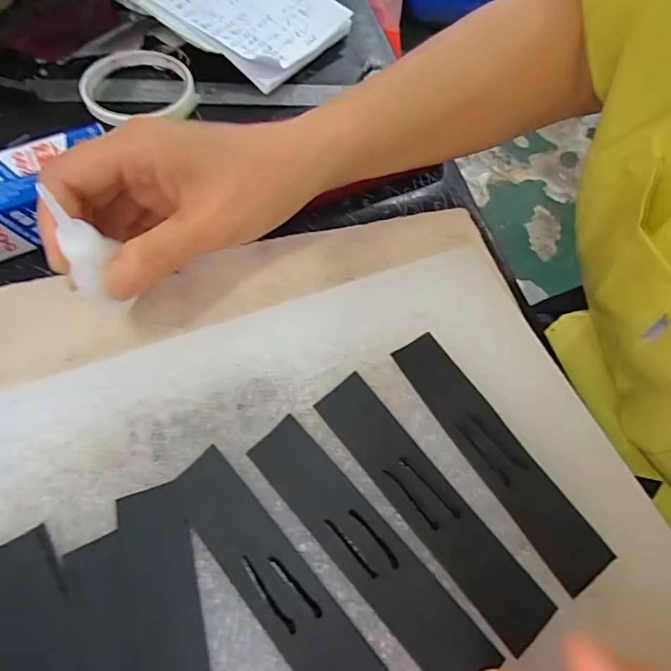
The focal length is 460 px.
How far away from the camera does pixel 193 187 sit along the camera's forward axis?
0.205 metres

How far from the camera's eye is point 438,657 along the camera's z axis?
17.2 cm

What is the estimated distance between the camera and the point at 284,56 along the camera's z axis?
40.0cm

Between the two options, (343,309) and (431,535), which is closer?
(431,535)

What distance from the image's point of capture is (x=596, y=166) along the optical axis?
11.28 inches

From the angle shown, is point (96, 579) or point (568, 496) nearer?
point (96, 579)

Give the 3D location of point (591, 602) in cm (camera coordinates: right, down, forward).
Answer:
(10.1, 10.6, 18.3)

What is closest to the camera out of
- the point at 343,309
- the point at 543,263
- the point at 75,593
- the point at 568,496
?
the point at 75,593

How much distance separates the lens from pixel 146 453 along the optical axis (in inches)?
7.93

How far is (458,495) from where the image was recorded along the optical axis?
20.1cm

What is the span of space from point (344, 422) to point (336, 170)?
12.9 cm

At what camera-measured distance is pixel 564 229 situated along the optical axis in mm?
1403

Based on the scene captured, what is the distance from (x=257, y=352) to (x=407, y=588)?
0.399 feet

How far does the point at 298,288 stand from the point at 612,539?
196 millimetres

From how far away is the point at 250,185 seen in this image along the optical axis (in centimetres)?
20.9

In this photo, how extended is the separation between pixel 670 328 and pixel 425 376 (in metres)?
0.123

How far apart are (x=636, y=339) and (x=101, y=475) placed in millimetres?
275

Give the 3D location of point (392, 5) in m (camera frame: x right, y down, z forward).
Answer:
(0.076, -0.436, 0.613)

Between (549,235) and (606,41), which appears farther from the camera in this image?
(549,235)

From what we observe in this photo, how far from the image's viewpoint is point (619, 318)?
0.874 ft

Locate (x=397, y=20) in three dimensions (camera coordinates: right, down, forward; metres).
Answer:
(0.085, -0.430, 0.632)

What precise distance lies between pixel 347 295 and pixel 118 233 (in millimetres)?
122

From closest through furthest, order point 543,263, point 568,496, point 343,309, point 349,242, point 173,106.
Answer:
point 568,496 < point 343,309 < point 349,242 < point 173,106 < point 543,263
